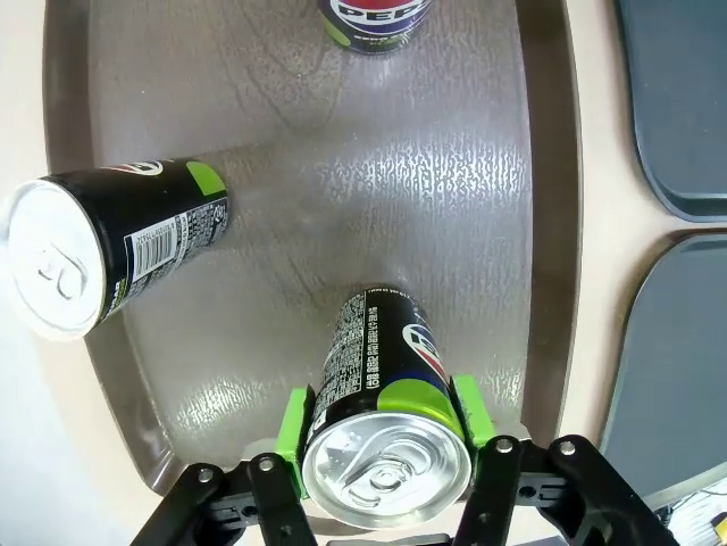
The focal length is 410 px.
Estimate how far from the lens pixel (428, 257) is. Measure in inches. A rough figure will do. Number only.
Answer: 9
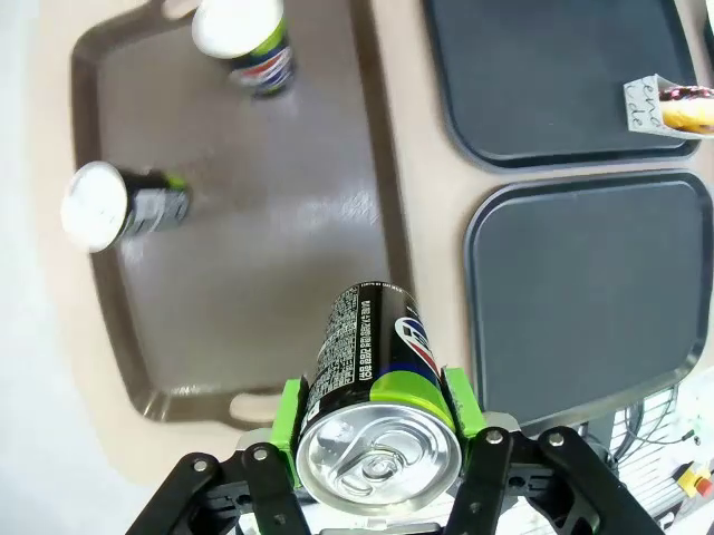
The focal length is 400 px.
Estimate how far from the lens the black Pepsi can at (378, 373) is. Measure in inches. A rough figure will do. Number only.
Answer: 5
